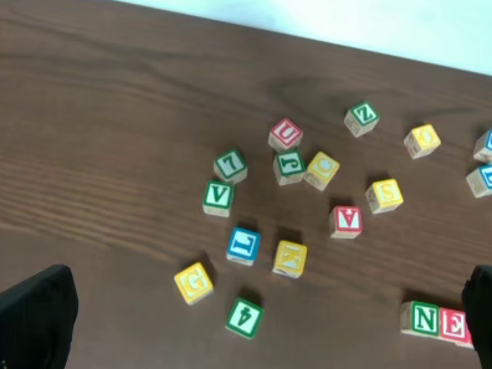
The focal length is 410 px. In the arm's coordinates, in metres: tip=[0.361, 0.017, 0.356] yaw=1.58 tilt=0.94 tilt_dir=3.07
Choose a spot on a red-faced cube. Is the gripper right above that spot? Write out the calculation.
Red-faced cube: at (346, 214)
Going straight down, the gripper lands at: (228, 340)
Offset right in the image ≈ 0.125 m
Offset up in the image ≈ 0.129 m
Image right, in the arm's axes = (cos(yaw), sin(yaw)) = (cos(1.58), sin(1.58)) = (-0.009, 1.000)
Image up, in the arm's axes = (-sin(yaw), cos(yaw)) = (-1.000, -0.009)
Move = offset right × image right + offset up × image up = 0.125 × (-0.009, 1.000) + 0.129 × (-1.000, -0.009) = (-0.130, 0.124) m
Target = tip + move = (0.361, 0.017) + (-0.130, 0.124) = (0.231, 0.141) m
Distance to move = √((-0.130)² + 0.124²) = 0.180 m
Lined up (within 0.02 m)? 0.180 ≥ 0.02, so no
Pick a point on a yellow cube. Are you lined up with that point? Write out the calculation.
Yellow cube: at (194, 282)
Going straight down, the gripper lands at: (228, 340)
Offset right in the image ≈ -0.038 m
Offset up in the image ≈ 0.052 m
Image right, in the arm's axes = (cos(yaw), sin(yaw)) = (cos(1.58), sin(1.58)) = (-0.009, 1.000)
Image up, in the arm's axes = (-sin(yaw), cos(yaw)) = (-1.000, -0.009)
Move = offset right × image right + offset up × image up = -0.038 × (-0.009, 1.000) + 0.052 × (-1.000, -0.009) = (-0.052, -0.038) m
Target = tip + move = (0.361, 0.017) + (-0.052, -0.038) = (0.309, -0.021) m
Distance to move = √((-0.052)² + (-0.038)²) = 0.064 m
Lined up (within 0.02 m)? 0.064 ≥ 0.02, so no
